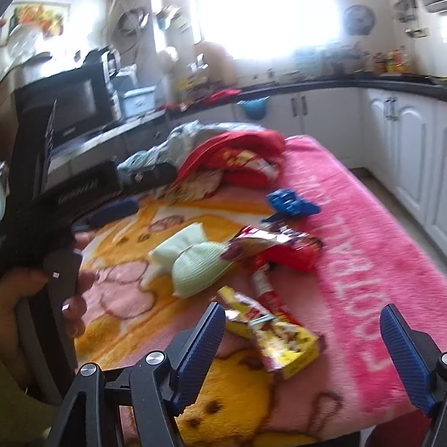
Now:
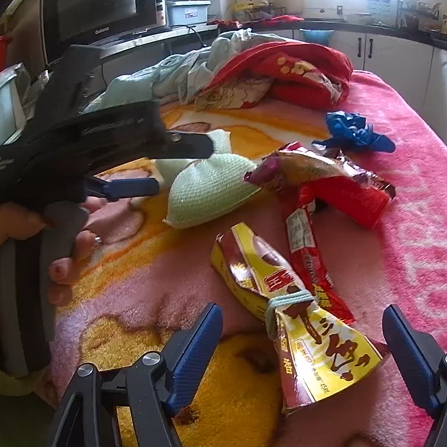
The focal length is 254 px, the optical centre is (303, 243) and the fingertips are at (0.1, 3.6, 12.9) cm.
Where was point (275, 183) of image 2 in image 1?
[239, 258]
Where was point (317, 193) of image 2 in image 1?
[268, 258]
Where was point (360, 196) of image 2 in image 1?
[295, 253]
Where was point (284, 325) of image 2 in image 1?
[261, 335]
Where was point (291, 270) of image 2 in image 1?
[260, 305]
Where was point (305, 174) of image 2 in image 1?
[257, 248]
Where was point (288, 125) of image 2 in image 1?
[242, 208]
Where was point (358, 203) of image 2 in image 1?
[295, 258]
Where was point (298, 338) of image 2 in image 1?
[271, 340]
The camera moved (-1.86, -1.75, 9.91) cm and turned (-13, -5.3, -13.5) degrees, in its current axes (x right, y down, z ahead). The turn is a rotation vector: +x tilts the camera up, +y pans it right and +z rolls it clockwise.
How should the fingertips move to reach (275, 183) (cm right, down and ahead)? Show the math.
In image 1: (239, 258)
Lens distortion: small
Corrected for the turn = (239, 258) rotated by (13, 5.3, 13.5) degrees = (267, 188)
Shift in x = 267 - 275 = -8 px, too small to triangulate
Depth ≈ 17.5 cm
Right of the camera = (x - centre x) × depth / focal length = (275 - 303) × 17.5 / 254 = -1.9 cm
Down from the camera = (y - centre y) × depth / focal length = (183 - 243) × 17.5 / 254 = -4.1 cm
Offset = (right, down, depth) - fingertips = (-1.9, -4.1, 17.5) - (0.1, 3.6, 12.9) = (-2.0, -7.7, 4.6) cm
If I closed now, would that point be between the fingertips? no
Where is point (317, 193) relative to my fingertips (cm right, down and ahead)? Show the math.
In image 1: (268, 258)
Lens distortion: small
Corrected for the turn = (268, 258) rotated by (13, 5.3, 13.5) degrees = (296, 195)
Shift in x = 296 - 317 = -21 px
Pixels from centre = 296 - 303 = -7 px
Depth = (focal length × move right - pixels from centre × move ahead) / shift = (254 × (-1.86) - (-7) × 9.91) / (-21) = (-472.44 - (-69.37)) / (-21) = -403.07 / (-21) = 19.2 cm
Right of the camera = (x - centre x) × depth / focal length = (317 - 303) × 19.2 / 254 = 1.1 cm
Down from the camera = (y - centre y) × depth / focal length = (193 - 243) × 19.2 / 254 = -3.8 cm
Offset = (right, down, depth) - fingertips = (1.1, -3.8, 19.2) - (0.1, 3.6, 12.9) = (1.0, -7.4, 6.3) cm
If I closed now, would that point be between the fingertips? no
